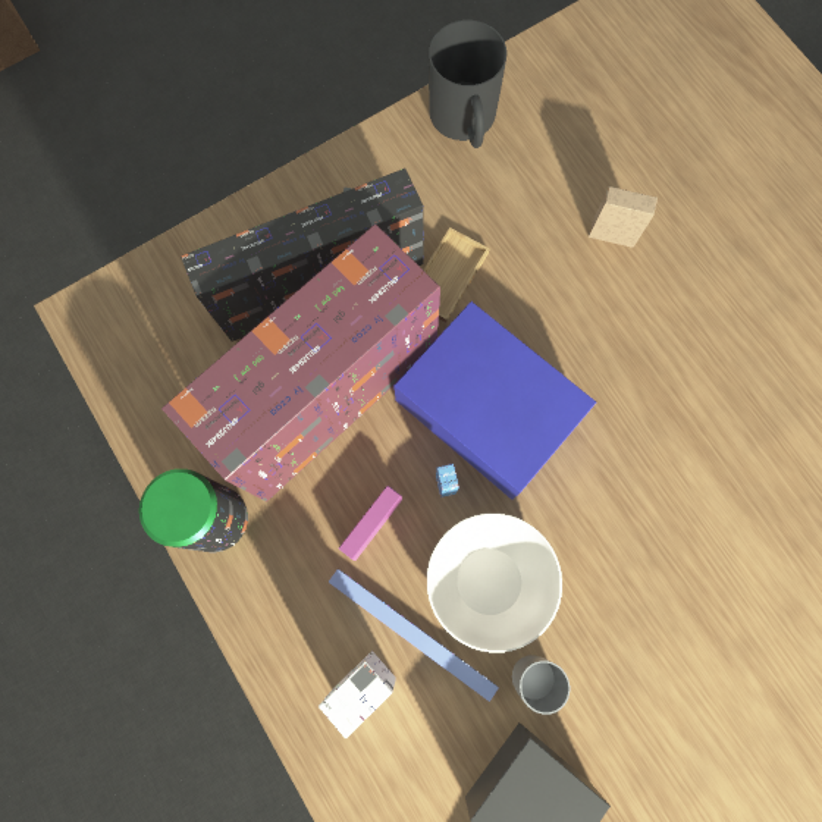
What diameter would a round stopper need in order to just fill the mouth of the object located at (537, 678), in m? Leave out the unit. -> 0.040
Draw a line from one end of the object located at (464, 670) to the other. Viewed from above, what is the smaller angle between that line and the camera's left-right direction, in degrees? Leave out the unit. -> 35
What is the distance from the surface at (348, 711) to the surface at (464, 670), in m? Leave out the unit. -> 0.130
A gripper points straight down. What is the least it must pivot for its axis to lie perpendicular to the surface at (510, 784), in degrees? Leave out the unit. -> 1
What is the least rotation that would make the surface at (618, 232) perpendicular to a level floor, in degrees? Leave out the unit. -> 0
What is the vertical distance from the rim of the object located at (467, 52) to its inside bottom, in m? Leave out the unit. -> 0.091
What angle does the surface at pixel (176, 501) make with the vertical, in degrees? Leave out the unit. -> 90
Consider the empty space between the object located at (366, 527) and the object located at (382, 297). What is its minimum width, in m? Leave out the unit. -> 0.076
